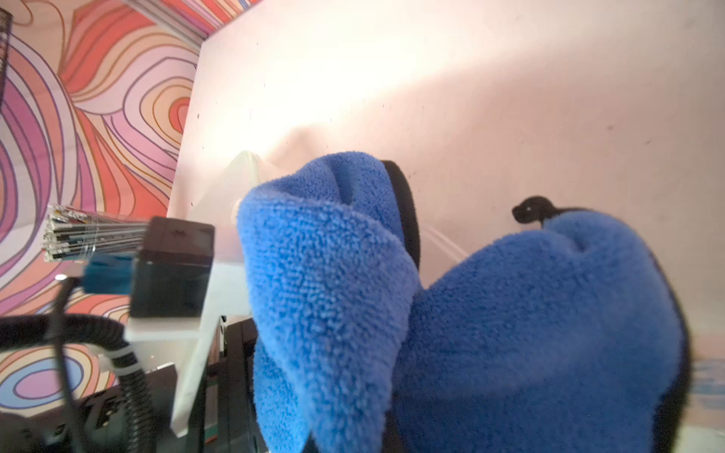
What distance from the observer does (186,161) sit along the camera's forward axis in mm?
590

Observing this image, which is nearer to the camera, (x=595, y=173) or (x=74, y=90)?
(x=595, y=173)

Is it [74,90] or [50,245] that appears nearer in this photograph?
[50,245]

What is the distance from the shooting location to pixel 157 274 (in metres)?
0.096

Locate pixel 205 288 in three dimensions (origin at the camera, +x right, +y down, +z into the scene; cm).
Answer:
(-5.9, 2.4, 10.4)

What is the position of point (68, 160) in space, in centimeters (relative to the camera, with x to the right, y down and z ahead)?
(-57.8, -12.8, 52.0)

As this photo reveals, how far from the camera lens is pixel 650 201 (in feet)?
0.473

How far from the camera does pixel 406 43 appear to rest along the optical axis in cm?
26.3

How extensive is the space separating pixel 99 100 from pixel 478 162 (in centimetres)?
75.5

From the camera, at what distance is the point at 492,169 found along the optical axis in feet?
0.647

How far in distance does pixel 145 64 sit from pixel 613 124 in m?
0.830

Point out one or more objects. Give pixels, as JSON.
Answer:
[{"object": "cloth", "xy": [529, 313]}, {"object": "large clear lunch box", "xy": [251, 169]}]

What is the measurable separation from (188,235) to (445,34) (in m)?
0.268

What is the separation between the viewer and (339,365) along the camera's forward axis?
6.1cm

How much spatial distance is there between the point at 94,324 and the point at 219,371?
0.061 meters

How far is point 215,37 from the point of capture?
59.4 cm

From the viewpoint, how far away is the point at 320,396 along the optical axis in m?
0.059

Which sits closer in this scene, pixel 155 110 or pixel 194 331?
pixel 194 331
